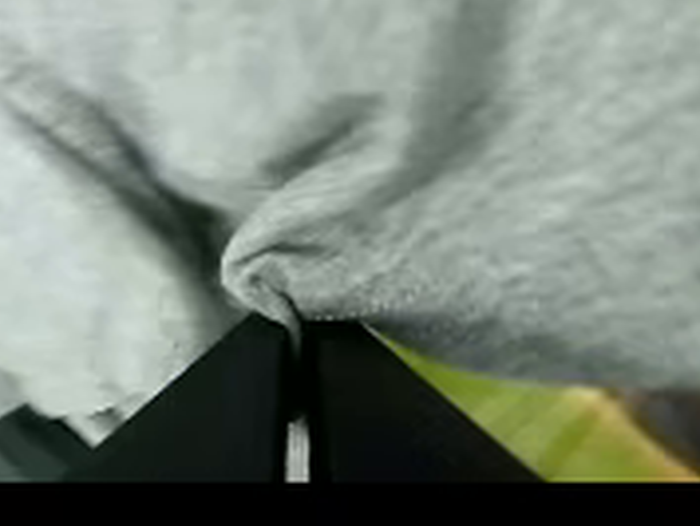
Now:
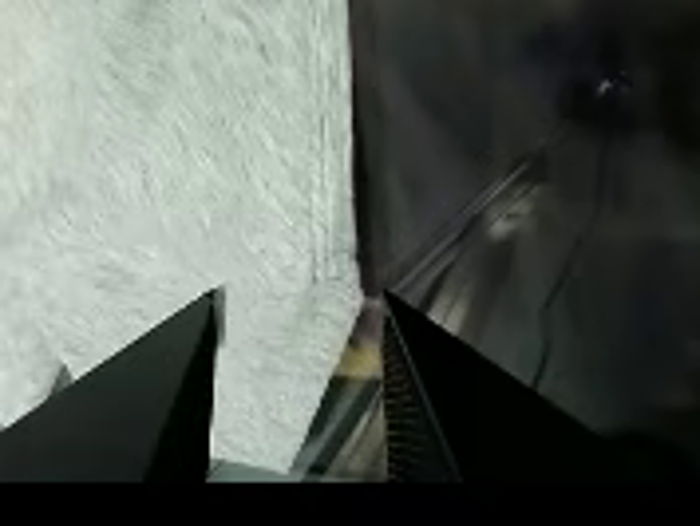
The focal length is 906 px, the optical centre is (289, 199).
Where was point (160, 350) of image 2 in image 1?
on the gripper
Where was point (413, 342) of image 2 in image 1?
on the gripper
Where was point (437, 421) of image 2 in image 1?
on the gripper
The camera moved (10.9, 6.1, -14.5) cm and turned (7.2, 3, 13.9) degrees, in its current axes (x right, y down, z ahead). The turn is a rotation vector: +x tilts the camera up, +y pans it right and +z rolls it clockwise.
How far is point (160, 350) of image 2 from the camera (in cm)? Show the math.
Same point in image 1: it moves with the camera, so can't triangulate
Depth by eye ~ 16.3 cm
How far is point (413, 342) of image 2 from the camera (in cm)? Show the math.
Same point in image 1: it moves with the camera, so can't triangulate
Depth by eye ~ 16.8 cm
